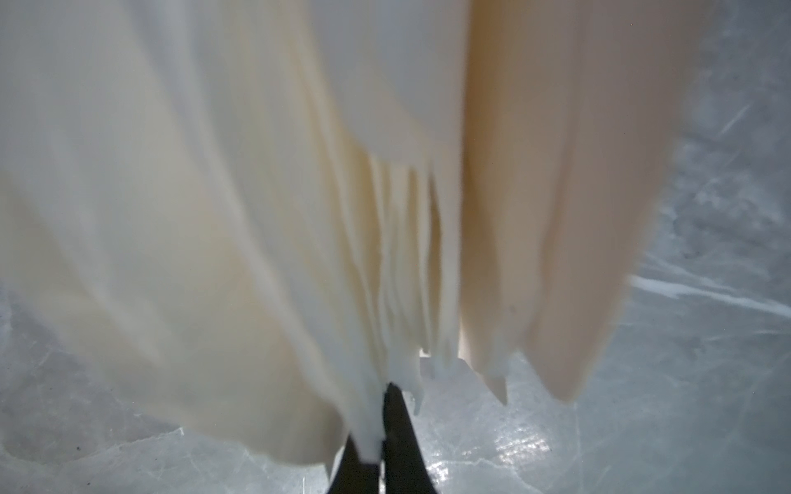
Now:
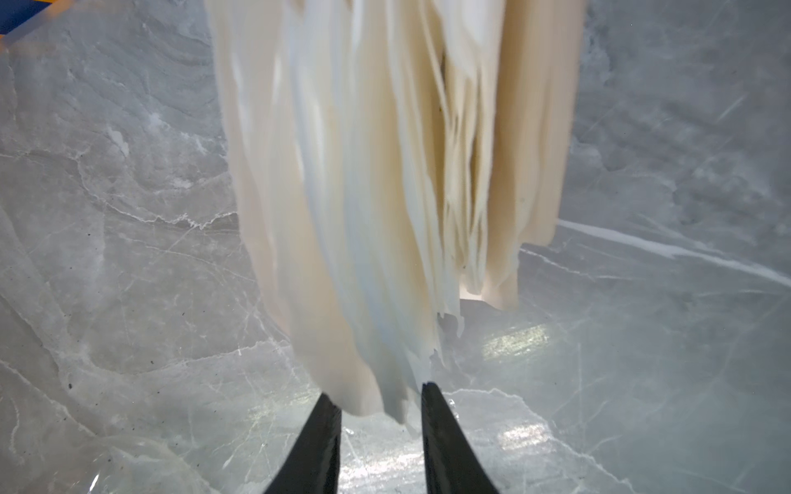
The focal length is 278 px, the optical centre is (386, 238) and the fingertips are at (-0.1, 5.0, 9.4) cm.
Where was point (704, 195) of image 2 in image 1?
[708, 223]
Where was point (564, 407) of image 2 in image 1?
[562, 477]
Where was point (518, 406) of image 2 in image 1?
[509, 478]
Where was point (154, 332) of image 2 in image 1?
[78, 413]
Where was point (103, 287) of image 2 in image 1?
[13, 362]
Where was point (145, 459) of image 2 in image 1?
out of view
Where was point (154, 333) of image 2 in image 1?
[78, 414]
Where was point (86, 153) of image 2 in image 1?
out of view
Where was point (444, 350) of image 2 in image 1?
[420, 415]
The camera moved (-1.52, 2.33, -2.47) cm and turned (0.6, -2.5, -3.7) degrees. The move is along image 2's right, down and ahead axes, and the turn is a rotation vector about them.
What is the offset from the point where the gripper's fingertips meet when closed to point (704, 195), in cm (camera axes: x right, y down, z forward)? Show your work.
In image 1: (708, 223)
Lens distortion: small
With the camera's turn undone = (708, 223) rotated by (-0.6, 2.5, 3.7) degrees = (738, 248)
Shift in y = 248 - 195 = 53 px
Pixels from centre = 248 - 238 = 10 px
Depth = (focal length * move down - pixels from centre * move ahead) / shift = (278 * 2.33 - 10 * (-2.47)) / 53 = (647.74 - (-24.7)) / 53 = 672.44 / 53 = 12.7 cm
Right of the camera = (x - centre x) * depth / focal length = (704 - 386) * 12.7 / 278 = 14.5 cm
Down from the camera = (y - centre y) * depth / focal length = (195 - 238) * 12.7 / 278 = -2.0 cm
From the fingertips = (right, down, depth) - fingertips = (14.5, -2.0, 12.7) - (-0.1, 5.0, 9.4) = (14.6, -7.0, 3.3) cm
Is that point where the fingertips would close? no
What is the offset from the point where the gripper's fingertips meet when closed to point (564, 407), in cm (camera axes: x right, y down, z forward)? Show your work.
In image 1: (562, 477)
Lens distortion: small
With the camera's turn undone = (562, 477) rotated by (-0.6, 2.5, 3.7) degrees = (565, 501)
Shift in y = 501 - 407 = 94 px
Pixels from centre = 501 - 238 = 263 px
Depth = (focal length * move down - pixels from centre * move ahead) / shift = (278 * 2.33 - 263 * (-2.47)) / 94 = (647.74 - (-649.61)) / 94 = 1297.35 / 94 = 13.8 cm
Right of the camera ≈ 8.9 cm
Down from the camera ≈ 7.9 cm
From the fingertips = (right, down, depth) - fingertips = (8.9, 7.9, 13.8) - (-0.1, 5.0, 9.4) = (9.0, 2.9, 4.4) cm
Is that point where the fingertips would close? no
